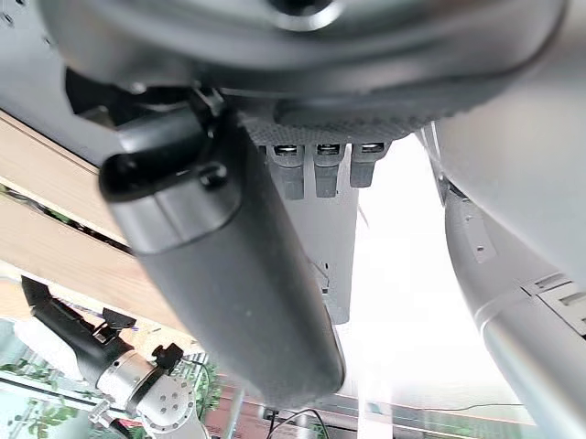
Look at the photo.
Which is the closer of the two, the point at (173, 69) or the point at (294, 312)?
The point at (173, 69).

Say the depth of the point at (385, 125).
3 inches.

Which is nearer in depth, the point at (266, 107) or the point at (13, 155)?
The point at (266, 107).

Can you tell if the point at (60, 85) is more than 4.6 inches away from the camera?
Yes.

